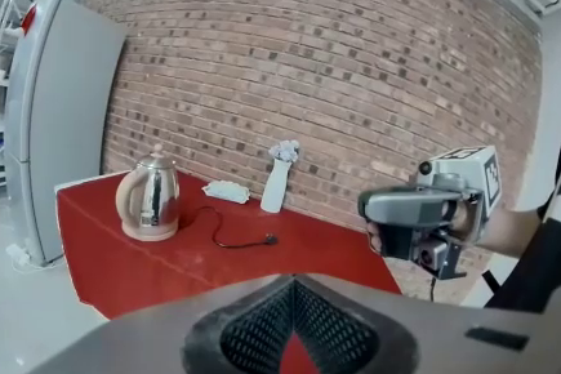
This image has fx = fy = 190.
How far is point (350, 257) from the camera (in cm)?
68.5
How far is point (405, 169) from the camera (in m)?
0.883
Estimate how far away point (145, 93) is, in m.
0.968
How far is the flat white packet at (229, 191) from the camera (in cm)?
87.2
